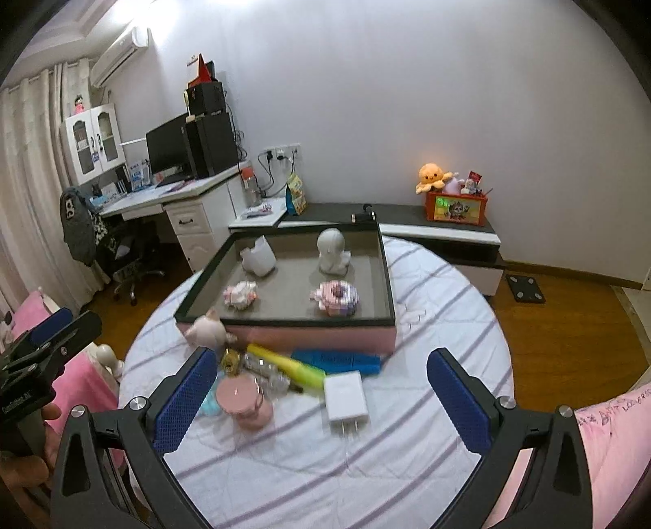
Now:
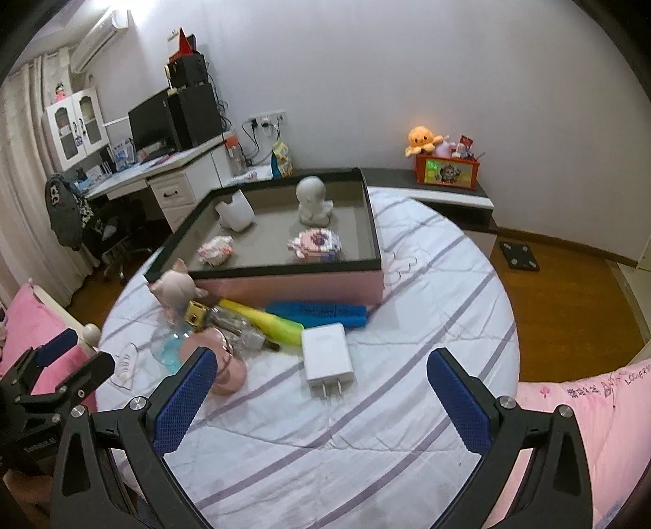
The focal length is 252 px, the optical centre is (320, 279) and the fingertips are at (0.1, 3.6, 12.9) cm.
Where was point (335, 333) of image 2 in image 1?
[353, 381]
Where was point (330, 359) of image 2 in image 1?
[348, 403]
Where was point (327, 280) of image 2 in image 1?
[346, 333]
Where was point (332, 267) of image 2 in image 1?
[351, 322]
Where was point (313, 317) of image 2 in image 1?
[333, 364]
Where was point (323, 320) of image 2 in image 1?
[342, 368]
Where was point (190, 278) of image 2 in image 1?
[221, 325]
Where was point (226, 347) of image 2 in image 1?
[260, 392]
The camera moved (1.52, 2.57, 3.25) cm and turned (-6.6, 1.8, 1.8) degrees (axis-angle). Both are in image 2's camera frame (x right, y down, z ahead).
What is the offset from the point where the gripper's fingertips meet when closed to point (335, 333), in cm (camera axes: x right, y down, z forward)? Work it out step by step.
Match in image 1: (353, 381)
Lens distortion: too large to triangulate
Depth ≈ 21.2 cm
Right of the camera ≈ 1.3 cm
Down from the camera ≈ 4.7 cm
Offset = (right, down, depth) - fingertips = (1.3, 4.7, 21.2) - (0.1, 3.6, 12.9) = (1.2, 1.1, 8.3) cm
Between the fingers? no
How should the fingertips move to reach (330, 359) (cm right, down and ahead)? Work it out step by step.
Match in image 1: (348, 403)
Lens distortion: too large to triangulate
Depth ≈ 19.5 cm
Right of the camera ≈ 0.8 cm
Down from the camera ≈ 6.5 cm
Offset = (right, down, depth) - fingertips = (0.8, 6.5, 19.5) - (0.1, 3.6, 12.9) = (0.7, 2.9, 6.6) cm
Between the fingers? no
